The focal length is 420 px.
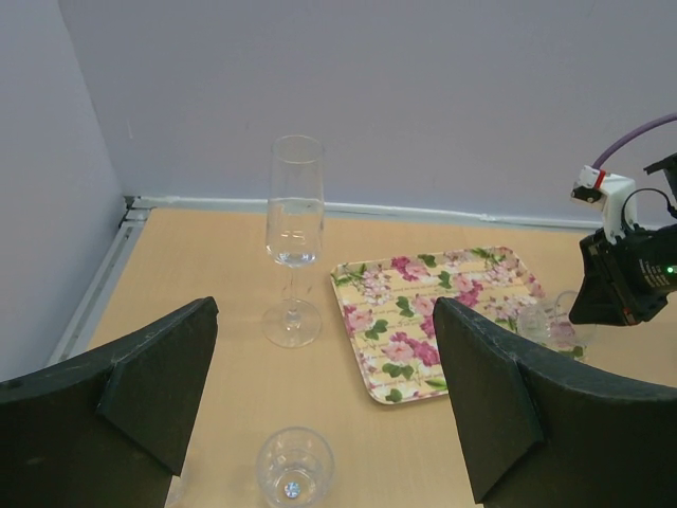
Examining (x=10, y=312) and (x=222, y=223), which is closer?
(x=10, y=312)

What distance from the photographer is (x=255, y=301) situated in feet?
1.777

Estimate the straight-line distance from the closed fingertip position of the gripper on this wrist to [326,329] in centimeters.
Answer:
37.7

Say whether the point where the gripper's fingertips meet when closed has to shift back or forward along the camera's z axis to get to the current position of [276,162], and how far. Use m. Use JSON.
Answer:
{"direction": "forward", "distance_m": 0.211}

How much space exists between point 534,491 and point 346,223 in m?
0.607

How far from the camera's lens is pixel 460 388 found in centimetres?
12.1

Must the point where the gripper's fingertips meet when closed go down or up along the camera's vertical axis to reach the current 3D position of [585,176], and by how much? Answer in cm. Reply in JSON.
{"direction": "up", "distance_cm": 10.3}

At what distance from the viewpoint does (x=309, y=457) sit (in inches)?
16.00

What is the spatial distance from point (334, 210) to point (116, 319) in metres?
0.372

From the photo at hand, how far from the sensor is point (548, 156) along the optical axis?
663 mm

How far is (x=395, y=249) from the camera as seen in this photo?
2.102ft

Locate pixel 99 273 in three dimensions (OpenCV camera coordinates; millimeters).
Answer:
(-339, 19, 576)

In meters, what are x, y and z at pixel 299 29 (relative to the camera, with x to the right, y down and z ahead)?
(-0.054, -0.297, 0.529)

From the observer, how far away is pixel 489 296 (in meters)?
0.581

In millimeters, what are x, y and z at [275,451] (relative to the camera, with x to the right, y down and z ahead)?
(-65, 189, 407)

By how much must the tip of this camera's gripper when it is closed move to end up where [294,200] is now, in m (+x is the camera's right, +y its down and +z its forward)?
(-0.037, -0.071, 0.232)

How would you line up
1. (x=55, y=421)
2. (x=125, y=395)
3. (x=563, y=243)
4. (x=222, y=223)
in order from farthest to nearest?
(x=563, y=243) > (x=222, y=223) > (x=125, y=395) > (x=55, y=421)

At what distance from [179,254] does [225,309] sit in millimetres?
127

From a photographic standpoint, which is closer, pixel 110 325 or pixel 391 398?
pixel 391 398

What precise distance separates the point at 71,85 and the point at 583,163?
0.766 metres

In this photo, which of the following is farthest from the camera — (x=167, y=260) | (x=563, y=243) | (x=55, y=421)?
(x=563, y=243)

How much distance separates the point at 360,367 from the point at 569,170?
0.495 metres

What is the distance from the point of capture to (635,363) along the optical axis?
528 mm

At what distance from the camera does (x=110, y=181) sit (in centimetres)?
64.4

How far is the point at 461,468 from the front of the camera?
0.414 metres

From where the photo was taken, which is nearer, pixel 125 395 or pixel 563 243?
pixel 125 395

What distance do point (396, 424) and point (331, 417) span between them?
69mm
